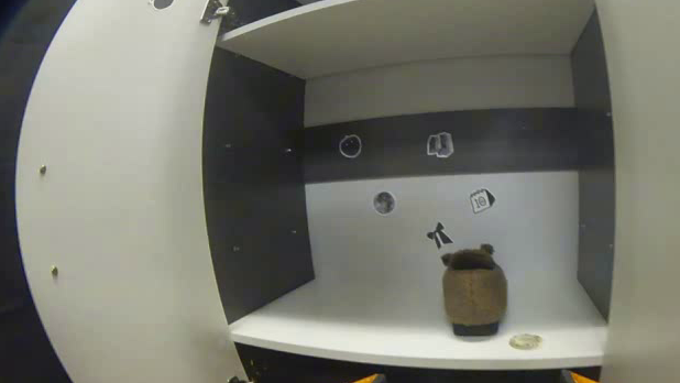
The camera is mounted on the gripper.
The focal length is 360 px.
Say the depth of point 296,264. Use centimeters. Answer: 64.7
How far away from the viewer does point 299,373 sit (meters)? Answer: 0.549
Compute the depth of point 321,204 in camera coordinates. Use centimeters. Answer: 69.0
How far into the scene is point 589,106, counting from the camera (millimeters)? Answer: 381
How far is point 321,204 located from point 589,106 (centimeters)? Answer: 50.5
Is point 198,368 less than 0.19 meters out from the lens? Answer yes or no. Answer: no
